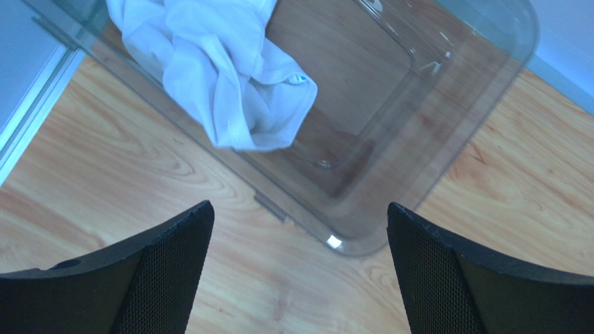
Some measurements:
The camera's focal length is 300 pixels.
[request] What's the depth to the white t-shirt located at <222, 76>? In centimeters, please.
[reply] 27.6 cm
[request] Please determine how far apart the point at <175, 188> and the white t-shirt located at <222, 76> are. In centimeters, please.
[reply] 13.7 cm
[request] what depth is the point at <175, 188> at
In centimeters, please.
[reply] 33.1 cm
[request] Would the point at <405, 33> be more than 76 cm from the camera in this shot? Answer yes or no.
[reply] no
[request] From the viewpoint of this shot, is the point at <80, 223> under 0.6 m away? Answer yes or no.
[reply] yes
